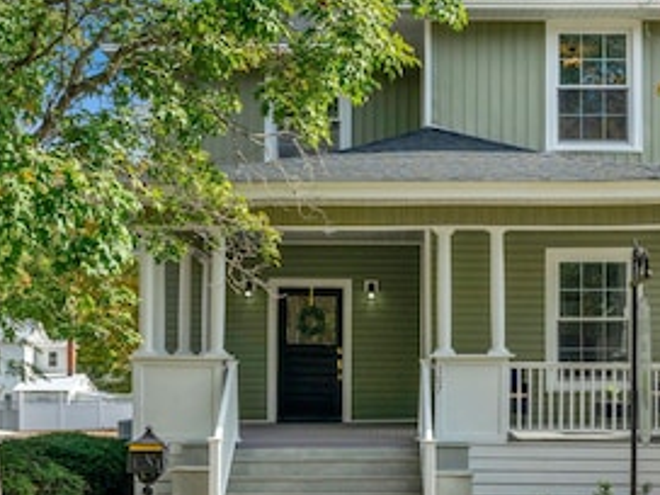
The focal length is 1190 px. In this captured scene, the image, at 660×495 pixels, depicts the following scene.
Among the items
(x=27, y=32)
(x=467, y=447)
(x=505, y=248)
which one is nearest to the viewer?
(x=27, y=32)

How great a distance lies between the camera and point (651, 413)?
1339cm

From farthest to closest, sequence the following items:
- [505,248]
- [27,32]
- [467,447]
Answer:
[505,248], [467,447], [27,32]

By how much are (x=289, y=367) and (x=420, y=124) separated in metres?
3.80

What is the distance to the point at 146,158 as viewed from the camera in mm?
10943

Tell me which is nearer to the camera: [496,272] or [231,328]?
[496,272]

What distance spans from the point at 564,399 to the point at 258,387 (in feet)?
14.1

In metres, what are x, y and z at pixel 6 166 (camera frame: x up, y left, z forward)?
(0.52, 2.06, 8.02)

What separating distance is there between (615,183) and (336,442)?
14.5 feet

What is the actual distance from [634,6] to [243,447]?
7.38m

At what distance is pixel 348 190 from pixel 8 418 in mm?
27865

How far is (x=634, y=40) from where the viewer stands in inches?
602

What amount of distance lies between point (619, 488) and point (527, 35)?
6261mm

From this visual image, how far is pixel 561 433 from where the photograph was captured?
1331 centimetres

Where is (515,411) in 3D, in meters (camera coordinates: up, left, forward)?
(-2.00, -2.26, 14.33)

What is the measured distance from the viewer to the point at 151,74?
10.0 m

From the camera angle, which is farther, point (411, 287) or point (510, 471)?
point (411, 287)

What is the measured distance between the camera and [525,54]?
15774 millimetres

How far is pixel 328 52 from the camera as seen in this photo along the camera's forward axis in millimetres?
9711

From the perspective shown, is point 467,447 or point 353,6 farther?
point 467,447

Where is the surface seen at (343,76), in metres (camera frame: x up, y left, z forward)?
(1.40, -0.12, 9.80)

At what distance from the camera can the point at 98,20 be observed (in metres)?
10.7

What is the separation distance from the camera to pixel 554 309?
604 inches
